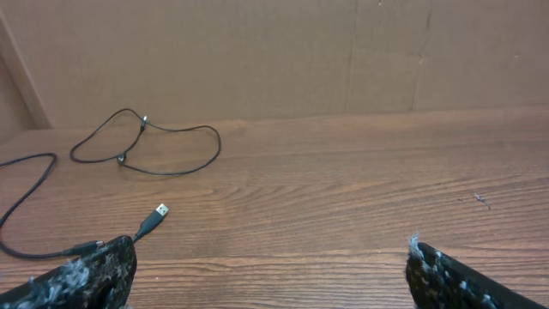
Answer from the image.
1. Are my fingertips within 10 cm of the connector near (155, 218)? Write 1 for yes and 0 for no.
0
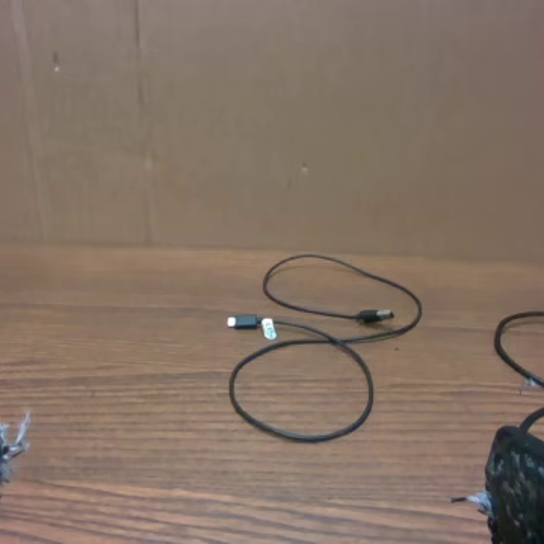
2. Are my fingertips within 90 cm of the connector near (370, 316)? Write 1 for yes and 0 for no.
1
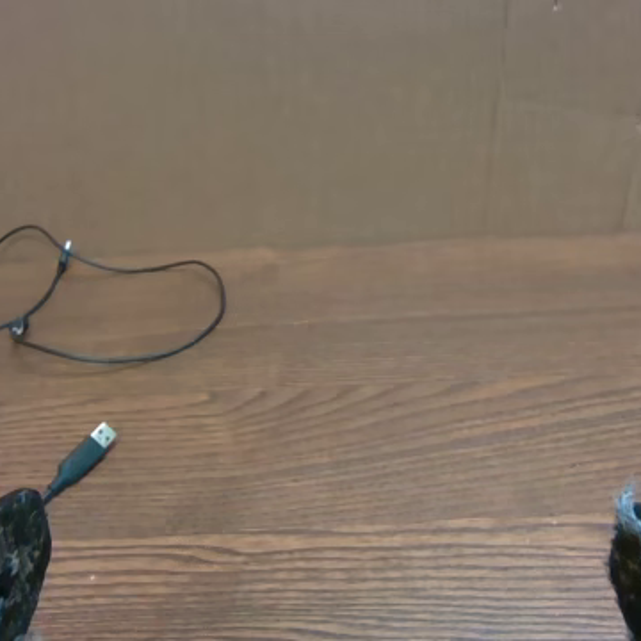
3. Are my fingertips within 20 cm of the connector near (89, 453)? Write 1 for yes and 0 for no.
0
